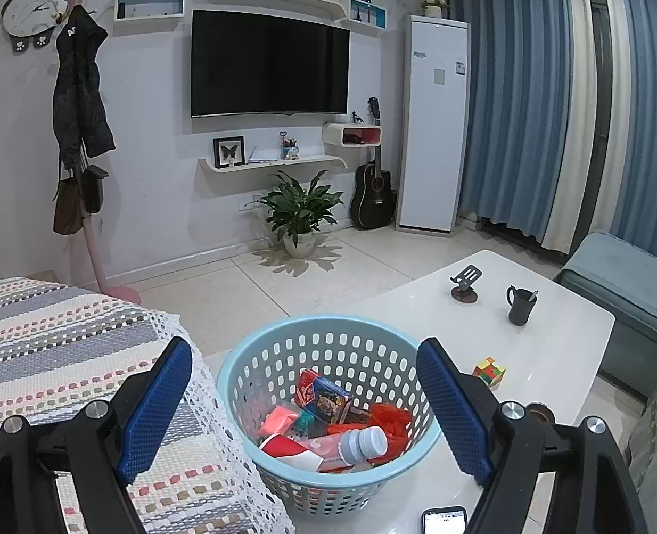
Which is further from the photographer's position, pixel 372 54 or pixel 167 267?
pixel 372 54

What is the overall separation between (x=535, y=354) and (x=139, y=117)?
194.8 centimetres

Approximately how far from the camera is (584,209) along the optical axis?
1.811 m

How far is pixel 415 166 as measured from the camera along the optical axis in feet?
7.733

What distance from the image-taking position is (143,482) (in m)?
0.161

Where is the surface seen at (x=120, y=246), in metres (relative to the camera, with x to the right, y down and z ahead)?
(-1.163, -0.112, 1.570)

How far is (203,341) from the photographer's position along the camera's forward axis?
1328 millimetres

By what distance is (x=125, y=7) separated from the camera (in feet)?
3.332

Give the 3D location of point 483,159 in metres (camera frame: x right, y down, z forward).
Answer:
(1.292, -0.871, 2.402)

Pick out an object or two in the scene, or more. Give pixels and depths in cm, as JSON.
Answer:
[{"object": "red-and-white paper cup", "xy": [289, 450], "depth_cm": 34.6}, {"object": "black mug", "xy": [520, 304], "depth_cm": 83.8}, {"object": "white cap", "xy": [353, 444], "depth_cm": 33.9}, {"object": "multicoloured puzzle cube", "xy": [489, 371], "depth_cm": 64.0}, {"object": "red-and-blue printed carton", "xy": [323, 394], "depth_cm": 44.6}, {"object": "pale blue perforated plastic basket", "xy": [254, 363], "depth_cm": 42.2}]

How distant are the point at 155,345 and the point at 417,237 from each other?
2388 mm

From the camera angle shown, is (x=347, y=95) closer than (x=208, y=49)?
No

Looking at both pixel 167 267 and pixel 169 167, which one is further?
pixel 167 267

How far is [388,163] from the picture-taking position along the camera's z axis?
257.3cm

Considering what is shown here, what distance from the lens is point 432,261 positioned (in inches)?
83.74

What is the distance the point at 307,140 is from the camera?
2.068 meters

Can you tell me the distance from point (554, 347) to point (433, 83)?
2025mm

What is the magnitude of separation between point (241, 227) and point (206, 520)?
6.470 ft
